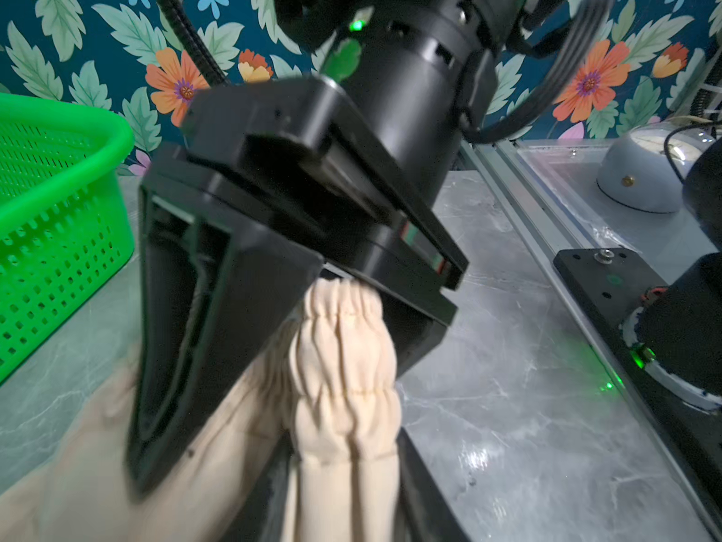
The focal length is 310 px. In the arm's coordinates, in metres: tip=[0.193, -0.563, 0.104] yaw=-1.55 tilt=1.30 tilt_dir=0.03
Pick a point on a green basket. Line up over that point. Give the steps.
Green basket: at (27, 236)
Where the gripper would land: (342, 448)
Gap right in the picture ≈ -0.180 m
Gap up in the picture ≈ 0.108 m
Picture right, in the arm's axes = (cos(yaw), sin(yaw)) = (cos(-1.55), sin(-1.55)) = (0.021, -1.000)
Picture up, in the arm's axes = (-sin(yaw), cos(yaw)) = (1.000, 0.021)
Move = gap right · picture right + gap up · picture up = -0.180 · (0.021, -1.000) + 0.108 · (1.000, 0.021) = (0.104, 0.182) m
New position = tip + move = (0.193, -0.563) + (0.104, 0.182) = (0.297, -0.381) m
Distance to move = √(0.104² + 0.182²) = 0.210 m
Lined up before the move (within 0.02 m)? 0.210 ≥ 0.02, so no
